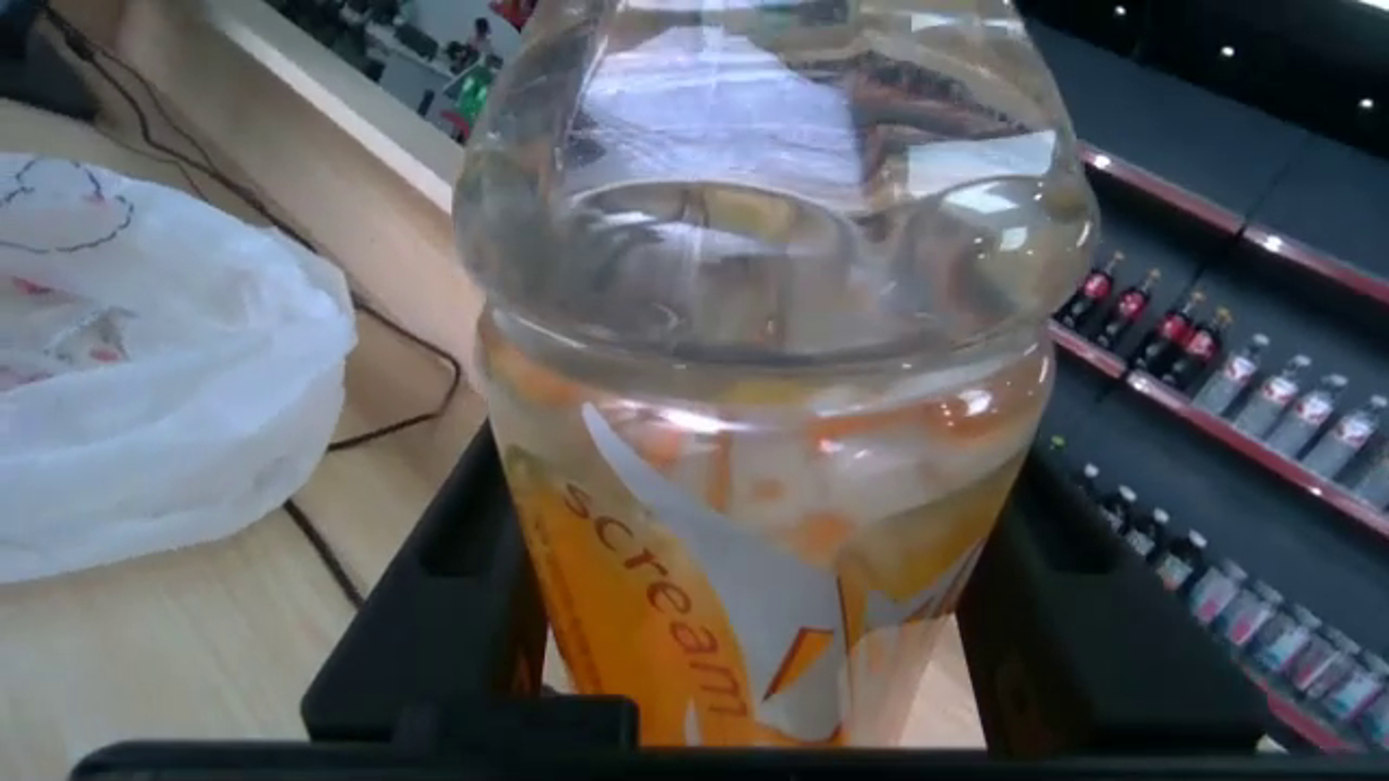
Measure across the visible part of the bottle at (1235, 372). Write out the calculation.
True size: about 18.6 cm
Opposite edges: (1205, 408), (1266, 337)
Apparent size = sqrt((1266 - 1205)^2 + (408 - 337)^2) = 94 px
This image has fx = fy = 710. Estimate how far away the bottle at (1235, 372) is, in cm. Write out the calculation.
Depth = focal length * true size / apparent size = 710 * 18.6 / 94 = 140.5 cm
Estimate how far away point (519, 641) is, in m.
0.080
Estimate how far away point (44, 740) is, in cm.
24.9
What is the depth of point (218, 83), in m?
0.856
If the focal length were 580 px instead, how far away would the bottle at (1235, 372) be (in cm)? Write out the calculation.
Depth = focal length * true size / apparent size = 580 * 18.6 / 94 = 114.8 cm
